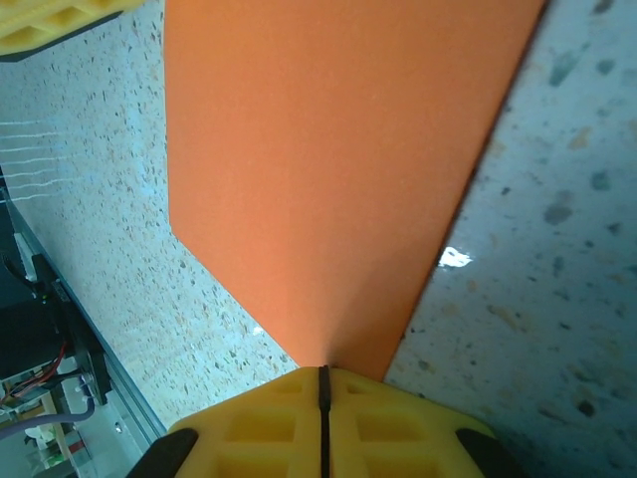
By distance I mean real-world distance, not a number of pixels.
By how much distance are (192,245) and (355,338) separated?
0.238ft

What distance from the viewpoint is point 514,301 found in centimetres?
5.6

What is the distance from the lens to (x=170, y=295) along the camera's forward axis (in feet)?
0.53

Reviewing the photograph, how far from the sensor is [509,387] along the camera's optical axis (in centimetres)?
6.0

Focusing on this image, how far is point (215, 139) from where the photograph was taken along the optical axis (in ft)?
0.34

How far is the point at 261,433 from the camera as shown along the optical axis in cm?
7.1

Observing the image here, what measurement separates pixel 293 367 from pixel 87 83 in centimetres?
15.1

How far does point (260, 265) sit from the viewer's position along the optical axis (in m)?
0.10

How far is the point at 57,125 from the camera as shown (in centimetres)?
22.6

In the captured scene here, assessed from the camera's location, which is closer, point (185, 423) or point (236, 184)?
point (185, 423)

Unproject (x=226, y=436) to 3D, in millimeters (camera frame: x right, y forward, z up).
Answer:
(-15, 62, -31)

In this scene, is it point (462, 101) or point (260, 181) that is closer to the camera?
point (462, 101)

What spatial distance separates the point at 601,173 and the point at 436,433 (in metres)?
0.04

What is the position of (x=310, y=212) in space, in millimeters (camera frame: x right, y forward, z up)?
(-2, 83, 6)

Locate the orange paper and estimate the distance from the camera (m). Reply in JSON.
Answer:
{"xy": [328, 169], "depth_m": 0.076}

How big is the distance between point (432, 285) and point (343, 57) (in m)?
0.04

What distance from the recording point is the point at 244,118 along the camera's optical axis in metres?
0.09

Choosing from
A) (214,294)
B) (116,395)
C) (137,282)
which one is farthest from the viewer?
(116,395)
